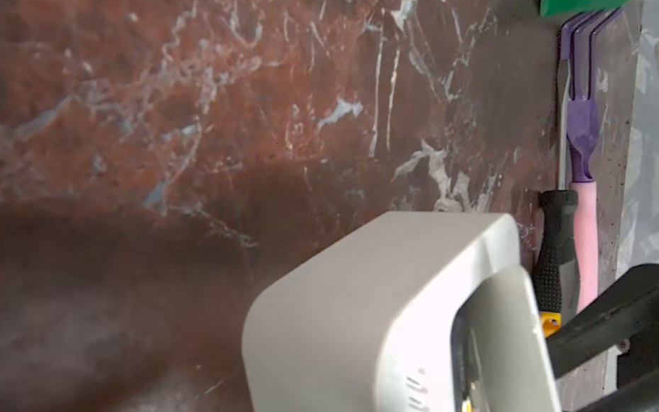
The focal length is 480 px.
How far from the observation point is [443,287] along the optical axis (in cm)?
10.8

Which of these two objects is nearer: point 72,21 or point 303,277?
point 72,21

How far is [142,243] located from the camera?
0.093 meters

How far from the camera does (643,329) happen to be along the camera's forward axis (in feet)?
0.508

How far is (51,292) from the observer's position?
80 millimetres

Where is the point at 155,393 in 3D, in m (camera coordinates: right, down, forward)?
(-0.036, 0.037, 0.096)

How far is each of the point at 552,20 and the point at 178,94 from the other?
274 millimetres

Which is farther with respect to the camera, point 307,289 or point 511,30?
point 511,30

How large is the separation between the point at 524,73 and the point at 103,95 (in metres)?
0.237

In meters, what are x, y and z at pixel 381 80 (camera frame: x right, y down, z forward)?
(0.016, -0.037, 0.158)

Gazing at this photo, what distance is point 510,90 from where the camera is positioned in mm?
252

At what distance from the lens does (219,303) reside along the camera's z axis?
0.355 ft

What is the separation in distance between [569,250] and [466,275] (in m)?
0.212

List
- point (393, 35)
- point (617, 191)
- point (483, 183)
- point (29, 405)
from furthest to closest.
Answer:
1. point (617, 191)
2. point (483, 183)
3. point (393, 35)
4. point (29, 405)

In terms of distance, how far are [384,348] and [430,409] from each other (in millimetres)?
23

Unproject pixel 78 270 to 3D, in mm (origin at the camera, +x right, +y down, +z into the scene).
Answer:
(-45, 11, 84)

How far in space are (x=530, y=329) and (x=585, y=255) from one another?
0.853ft

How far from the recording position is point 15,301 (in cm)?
7.6

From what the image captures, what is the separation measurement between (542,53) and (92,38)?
269mm

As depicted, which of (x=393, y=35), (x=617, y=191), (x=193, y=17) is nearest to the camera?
(x=193, y=17)

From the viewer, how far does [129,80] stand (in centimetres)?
9.1

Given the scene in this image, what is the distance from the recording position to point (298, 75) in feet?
0.417

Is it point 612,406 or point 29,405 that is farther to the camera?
point 612,406
